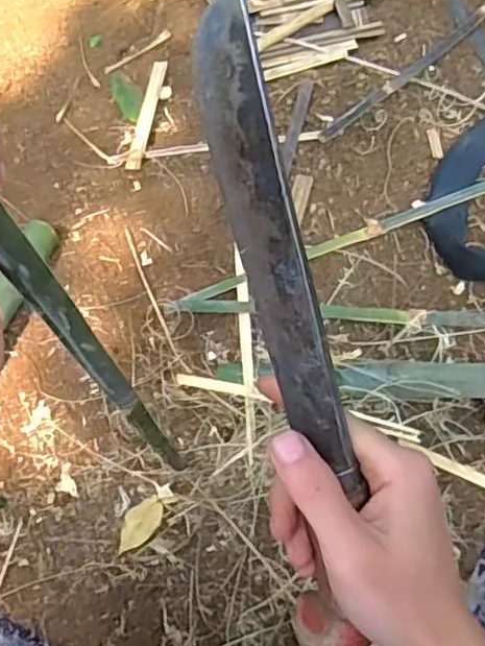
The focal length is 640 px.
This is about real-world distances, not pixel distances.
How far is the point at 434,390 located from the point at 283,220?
0.632 metres

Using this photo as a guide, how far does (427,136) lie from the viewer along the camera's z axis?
113.0 cm

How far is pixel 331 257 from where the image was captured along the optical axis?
3.339ft

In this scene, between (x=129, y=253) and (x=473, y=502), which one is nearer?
(x=473, y=502)

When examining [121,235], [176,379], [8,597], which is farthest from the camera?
[121,235]

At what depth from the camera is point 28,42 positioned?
1290 millimetres

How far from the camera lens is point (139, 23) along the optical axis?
4.097 ft

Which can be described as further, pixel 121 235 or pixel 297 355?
pixel 121 235

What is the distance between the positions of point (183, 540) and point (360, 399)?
29.5 cm

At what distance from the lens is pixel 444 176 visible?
1.105 m

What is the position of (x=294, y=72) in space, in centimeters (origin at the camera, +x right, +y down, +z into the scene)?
(9.3, -45.2, 114.6)

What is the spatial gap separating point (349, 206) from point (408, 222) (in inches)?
4.07

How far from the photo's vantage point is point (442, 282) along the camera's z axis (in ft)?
3.338

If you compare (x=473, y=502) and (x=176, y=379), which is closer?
(x=473, y=502)

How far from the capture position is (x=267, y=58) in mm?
1154

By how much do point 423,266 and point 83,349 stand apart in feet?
2.454

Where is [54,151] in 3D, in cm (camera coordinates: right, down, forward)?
(-33.5, -30.6, 113.2)

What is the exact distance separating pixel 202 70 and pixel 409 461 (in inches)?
7.89

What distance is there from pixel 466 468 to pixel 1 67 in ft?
3.665

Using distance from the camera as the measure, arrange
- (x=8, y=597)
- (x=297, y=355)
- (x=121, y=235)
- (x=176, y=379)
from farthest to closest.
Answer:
(x=121, y=235)
(x=176, y=379)
(x=8, y=597)
(x=297, y=355)

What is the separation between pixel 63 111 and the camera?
3.858 ft

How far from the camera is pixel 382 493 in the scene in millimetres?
301

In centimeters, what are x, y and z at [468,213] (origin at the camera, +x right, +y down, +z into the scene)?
(38.6, -18.8, 109.9)
